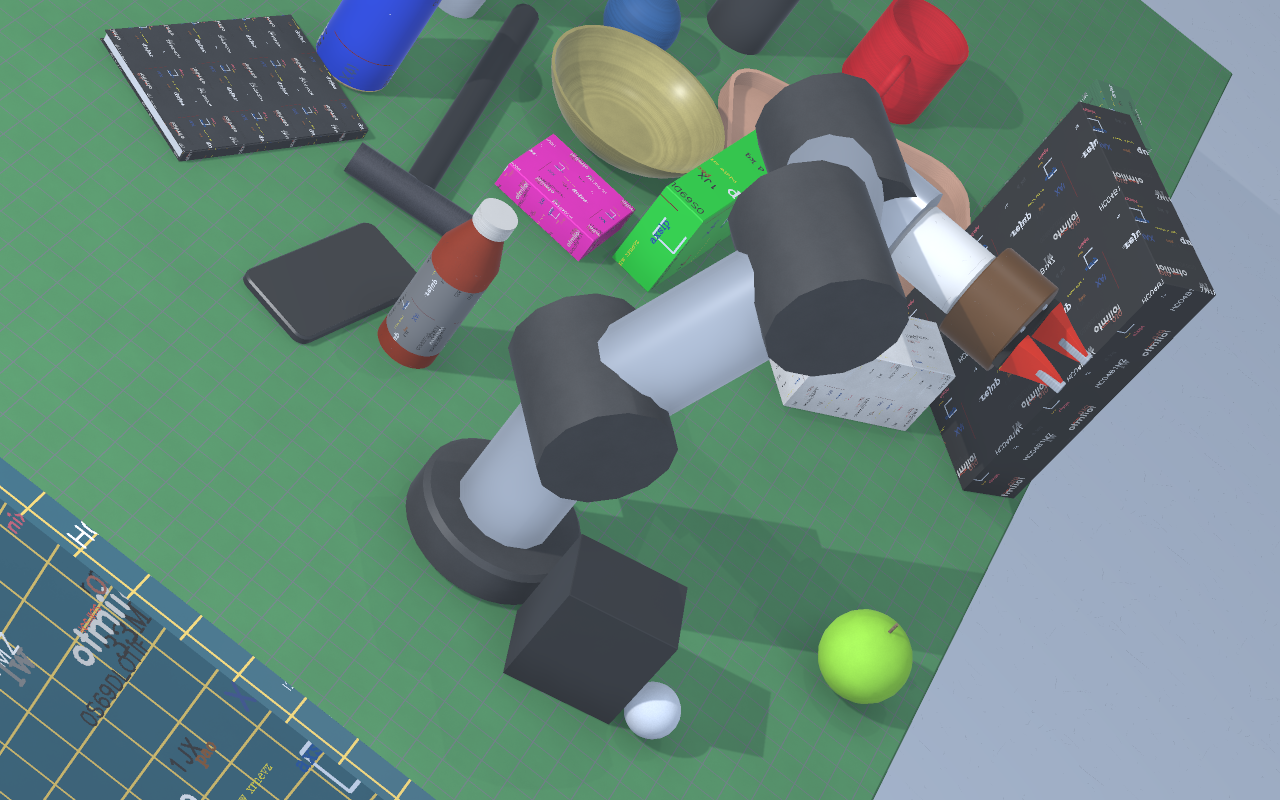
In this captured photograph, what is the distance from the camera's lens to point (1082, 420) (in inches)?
87.81

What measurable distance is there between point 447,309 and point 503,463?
0.530 feet

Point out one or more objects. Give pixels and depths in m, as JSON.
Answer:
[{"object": "book", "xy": [233, 86], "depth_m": 2.097}]

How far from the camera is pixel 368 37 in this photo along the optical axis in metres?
2.147

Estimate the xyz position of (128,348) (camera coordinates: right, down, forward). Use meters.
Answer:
(-0.353, -0.036, 1.877)

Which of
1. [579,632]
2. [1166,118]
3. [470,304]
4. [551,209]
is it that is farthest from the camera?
[1166,118]

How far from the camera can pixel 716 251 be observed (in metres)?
2.306

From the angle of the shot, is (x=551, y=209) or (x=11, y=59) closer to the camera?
(x=11, y=59)

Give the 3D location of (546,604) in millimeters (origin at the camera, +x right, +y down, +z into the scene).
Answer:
(-64, 139, 1848)

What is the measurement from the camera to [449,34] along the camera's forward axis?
90.73 inches

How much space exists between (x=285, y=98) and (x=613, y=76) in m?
0.357

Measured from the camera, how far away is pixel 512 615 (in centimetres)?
190.6

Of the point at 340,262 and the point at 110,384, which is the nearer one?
the point at 110,384

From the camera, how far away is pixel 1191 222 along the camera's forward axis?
14.794 feet

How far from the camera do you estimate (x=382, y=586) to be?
1859 mm

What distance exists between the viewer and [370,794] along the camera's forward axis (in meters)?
1.250

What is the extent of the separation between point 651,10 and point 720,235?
0.226 metres

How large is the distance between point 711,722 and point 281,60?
25.00 inches
